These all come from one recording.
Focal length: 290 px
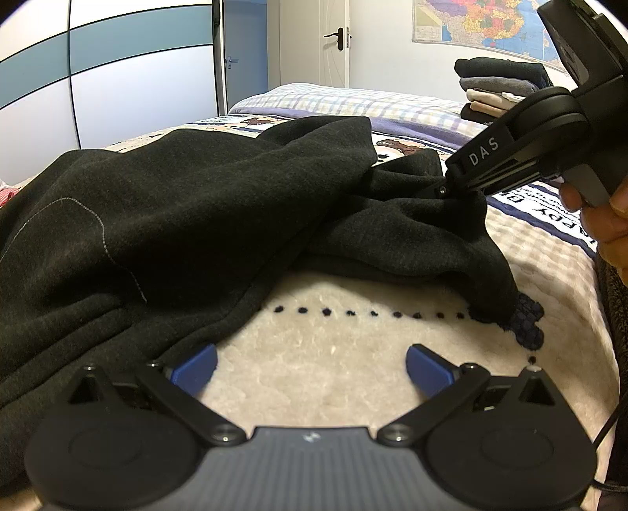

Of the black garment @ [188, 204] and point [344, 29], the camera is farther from point [344, 29].
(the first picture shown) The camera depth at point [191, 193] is 6 inches.
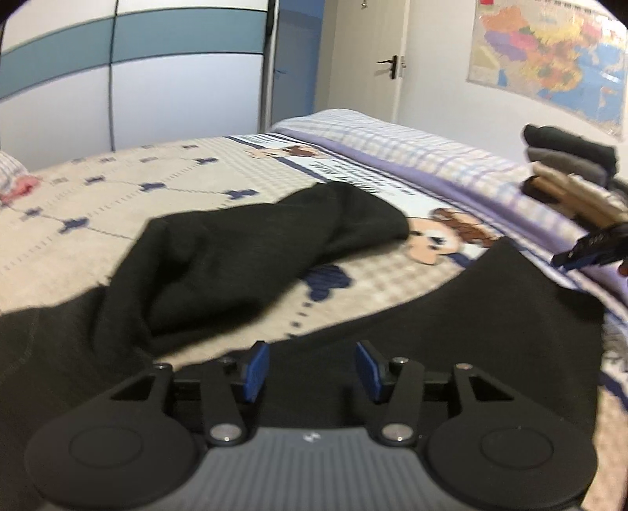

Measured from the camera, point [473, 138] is 57 inches away.
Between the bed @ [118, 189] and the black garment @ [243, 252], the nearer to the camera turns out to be the black garment.
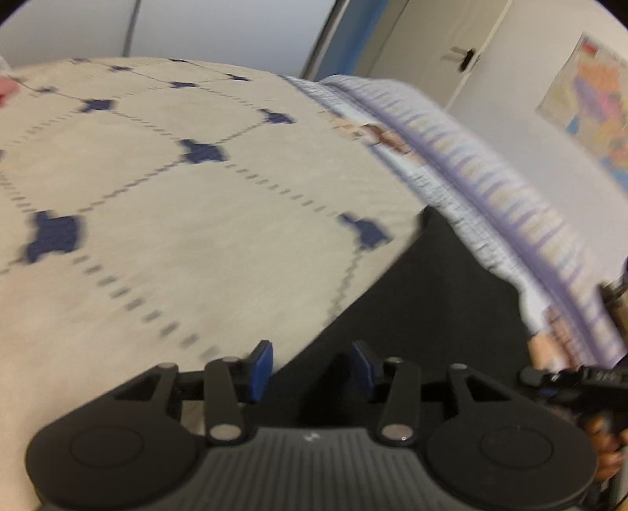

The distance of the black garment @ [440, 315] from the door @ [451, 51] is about 78 inches.
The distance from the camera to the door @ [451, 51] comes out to 52 inches.
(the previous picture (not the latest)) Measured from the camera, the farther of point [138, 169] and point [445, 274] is point [138, 169].
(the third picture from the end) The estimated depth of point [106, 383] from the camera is 3 inches.
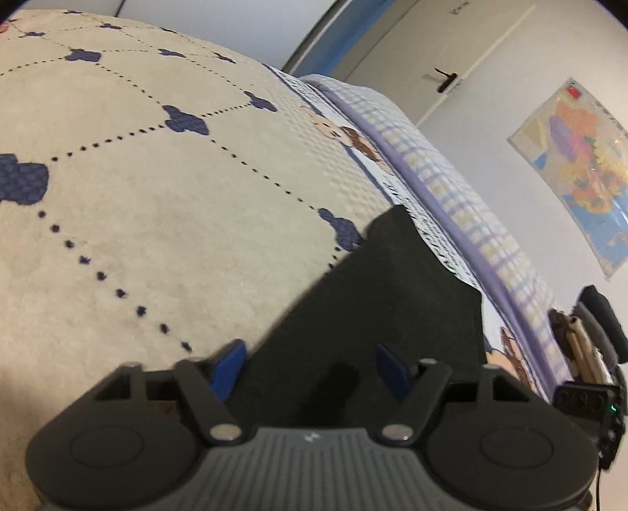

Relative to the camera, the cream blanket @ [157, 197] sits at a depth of 7 inches.
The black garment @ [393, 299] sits 9 inches from the camera.
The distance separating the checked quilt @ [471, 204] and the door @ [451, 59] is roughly 60 inches.
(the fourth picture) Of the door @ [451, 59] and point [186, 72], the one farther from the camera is the door @ [451, 59].
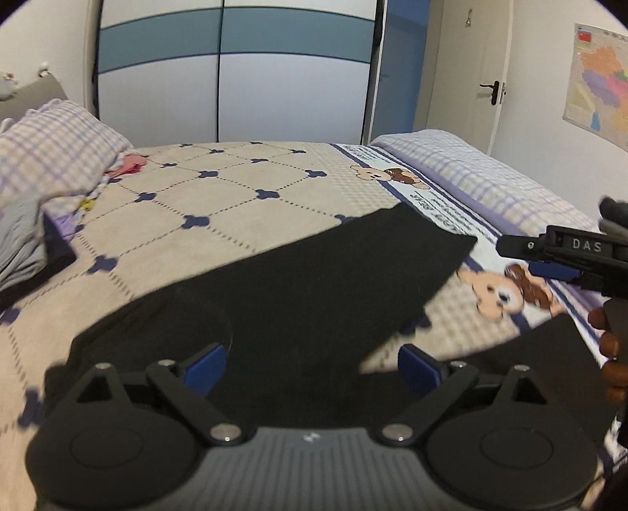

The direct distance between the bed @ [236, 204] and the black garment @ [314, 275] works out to 12 inches.
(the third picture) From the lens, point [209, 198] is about 10 inches away.
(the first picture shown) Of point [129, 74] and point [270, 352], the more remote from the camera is point [129, 74].
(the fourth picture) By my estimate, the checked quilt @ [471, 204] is 25 inches from the camera.
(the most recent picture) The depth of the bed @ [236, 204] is 24 inches.
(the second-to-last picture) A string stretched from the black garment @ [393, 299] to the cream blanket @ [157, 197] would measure 8 inches.
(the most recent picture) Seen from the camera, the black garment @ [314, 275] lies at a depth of 16 inches.
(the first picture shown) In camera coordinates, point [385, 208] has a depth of 7 inches.
